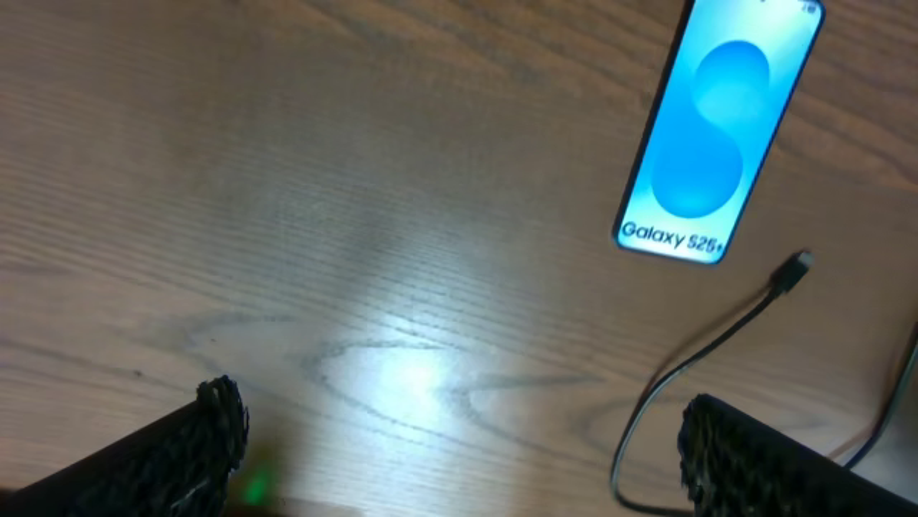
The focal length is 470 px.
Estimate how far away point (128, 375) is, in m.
0.329
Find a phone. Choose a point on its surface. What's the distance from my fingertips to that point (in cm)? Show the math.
Where the fingertips would meet: pixel (457, 424), depth ≈ 9.5 cm
Phone: pixel (743, 40), depth ≈ 25.6 cm
Ahead = object depth − fingertip depth = 25.6 − 9.5 = 16.1 cm
Right of the fingertips ≈ 15.7 cm
Down from the fingertips ≈ -15.5 cm
Straight-line distance = √(ahead² + right² + down²) = √(16.1² + 15.7² + (-15.5)²) = 27.3 cm
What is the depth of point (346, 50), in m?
0.259
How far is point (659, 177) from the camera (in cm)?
28.2
